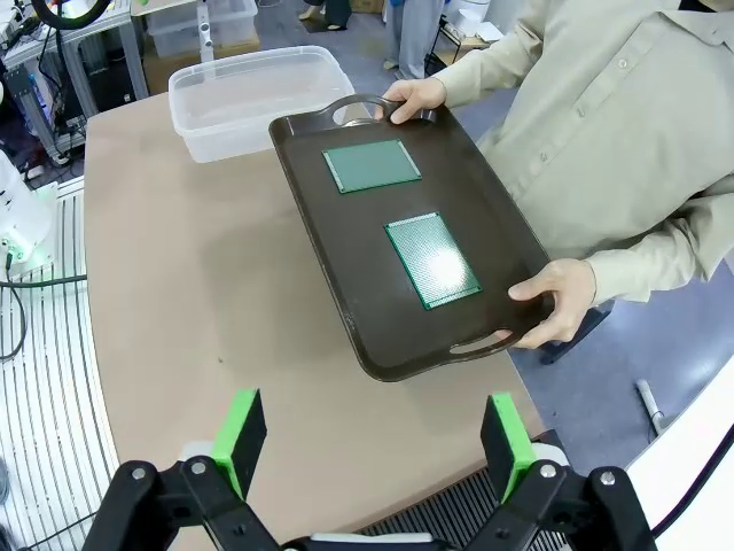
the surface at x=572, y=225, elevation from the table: 16.8 centimeters
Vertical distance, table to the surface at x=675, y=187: 31.7 centimeters
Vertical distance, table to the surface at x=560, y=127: 25.9 centimeters
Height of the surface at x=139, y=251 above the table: 0.0 centimeters
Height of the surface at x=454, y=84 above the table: 20.0 centimeters
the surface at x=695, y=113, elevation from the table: 41.3 centimeters
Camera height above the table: 55.7 centimeters
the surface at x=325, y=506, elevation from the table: 0.0 centimeters
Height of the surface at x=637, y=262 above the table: 23.3 centimeters
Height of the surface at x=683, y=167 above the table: 34.8 centimeters
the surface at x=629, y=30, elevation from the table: 43.2 centimeters
